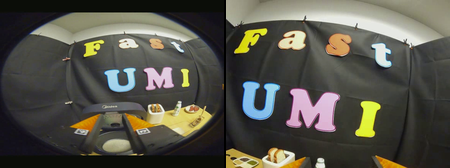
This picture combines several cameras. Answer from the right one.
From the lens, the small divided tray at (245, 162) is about 46.1 centimetres away.
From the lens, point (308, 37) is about 100.2 centimetres away.
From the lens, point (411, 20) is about 160.1 centimetres away.
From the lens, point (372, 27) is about 135.1 centimetres away.
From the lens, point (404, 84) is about 104.5 centimetres away.
